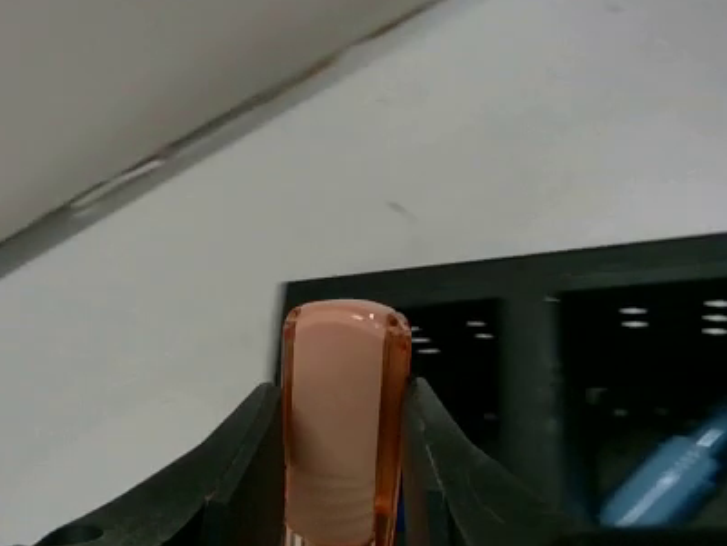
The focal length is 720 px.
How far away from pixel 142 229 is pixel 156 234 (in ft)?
0.05

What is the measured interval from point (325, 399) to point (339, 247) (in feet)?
0.96

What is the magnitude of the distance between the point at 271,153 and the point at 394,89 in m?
0.09

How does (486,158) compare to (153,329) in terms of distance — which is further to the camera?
(153,329)

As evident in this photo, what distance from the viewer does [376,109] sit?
467mm

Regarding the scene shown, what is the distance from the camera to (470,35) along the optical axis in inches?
18.19

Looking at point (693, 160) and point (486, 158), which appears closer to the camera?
point (693, 160)

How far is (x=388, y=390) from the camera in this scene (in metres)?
0.14

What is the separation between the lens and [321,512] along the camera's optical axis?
0.14m

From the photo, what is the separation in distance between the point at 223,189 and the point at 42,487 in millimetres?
223

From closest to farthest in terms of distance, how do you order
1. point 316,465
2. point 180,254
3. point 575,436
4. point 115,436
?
point 316,465 → point 575,436 → point 115,436 → point 180,254

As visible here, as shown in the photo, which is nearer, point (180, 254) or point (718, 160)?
point (718, 160)

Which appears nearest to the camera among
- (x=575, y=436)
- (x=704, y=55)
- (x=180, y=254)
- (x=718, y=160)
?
(x=575, y=436)

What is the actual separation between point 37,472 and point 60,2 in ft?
0.96

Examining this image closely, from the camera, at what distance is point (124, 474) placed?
423 mm

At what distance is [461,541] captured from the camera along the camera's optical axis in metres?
0.07

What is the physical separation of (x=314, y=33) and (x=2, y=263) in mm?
300

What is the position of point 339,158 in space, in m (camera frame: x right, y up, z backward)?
(-0.015, 0.073, -0.462)

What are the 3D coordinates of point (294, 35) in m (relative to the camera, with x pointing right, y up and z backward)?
(-0.048, 0.166, -0.509)

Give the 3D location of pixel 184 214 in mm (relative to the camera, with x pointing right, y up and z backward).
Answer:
(-123, 40, -496)

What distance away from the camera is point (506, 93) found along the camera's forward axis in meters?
0.43

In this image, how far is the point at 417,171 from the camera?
43.3 cm

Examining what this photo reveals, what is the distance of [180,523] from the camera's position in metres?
0.08
